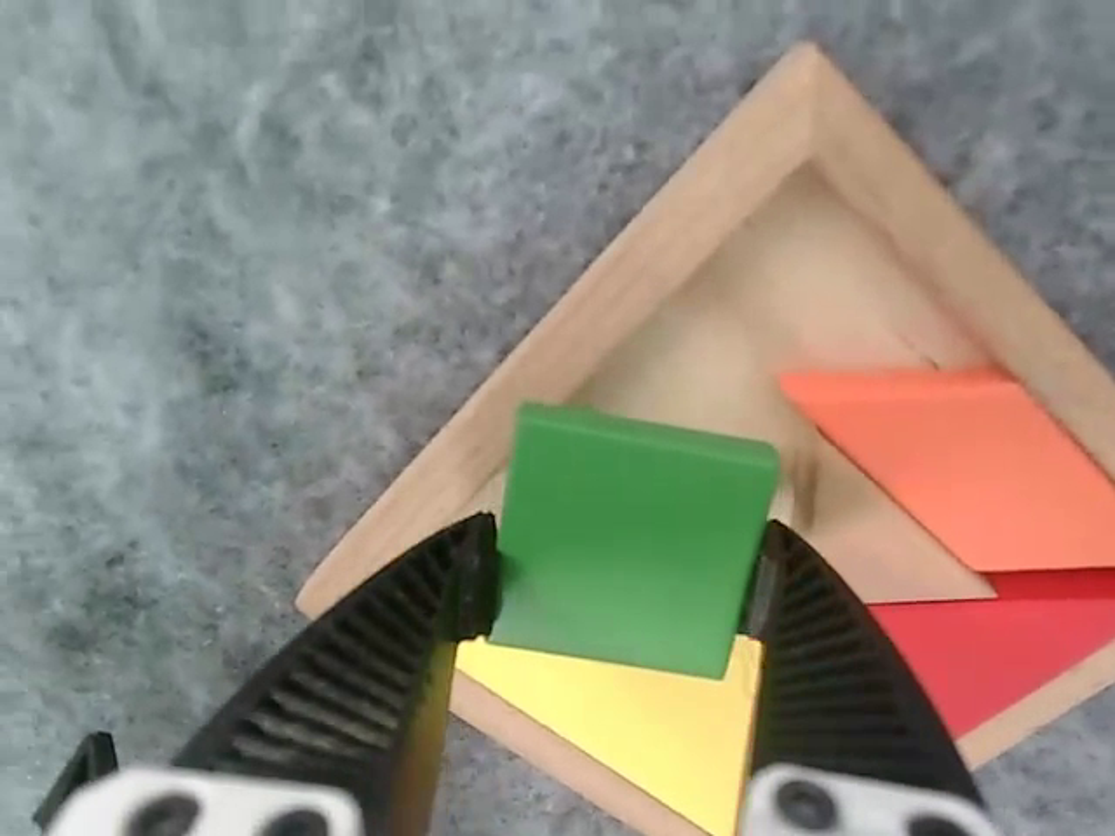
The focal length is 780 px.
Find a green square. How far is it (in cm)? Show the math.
Position in the image: (633, 523)
Endpoints: (502, 519), (754, 561)
Size in pixels = √((754 - 502)² + (561 - 519)²) = 255 px
True size ≈ 3.6 cm
Depth = focal length × true size / size in pixels = 780 × 3.6 / 255 = 11.0 cm
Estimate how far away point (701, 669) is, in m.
0.12
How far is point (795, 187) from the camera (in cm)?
11.1
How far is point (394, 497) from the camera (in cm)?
13.2
